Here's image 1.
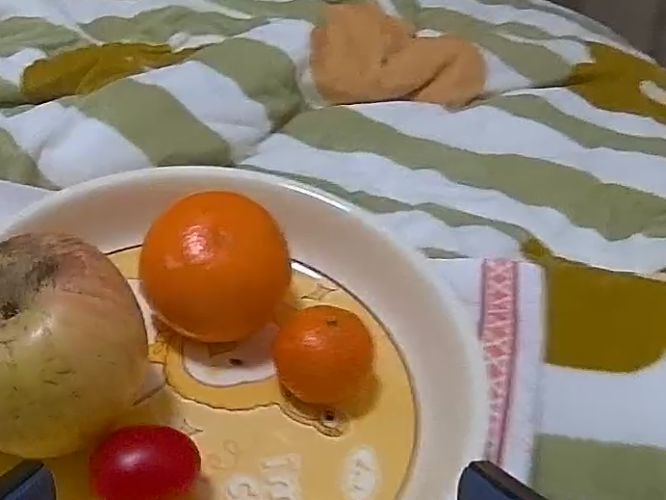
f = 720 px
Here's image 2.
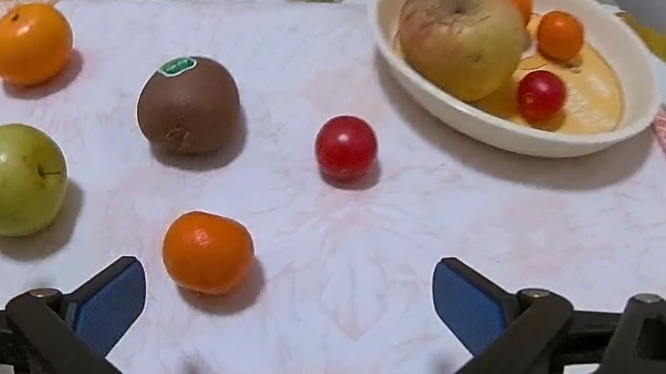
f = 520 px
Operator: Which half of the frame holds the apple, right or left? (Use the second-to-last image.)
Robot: left
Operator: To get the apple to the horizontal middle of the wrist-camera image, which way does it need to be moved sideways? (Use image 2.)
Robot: right
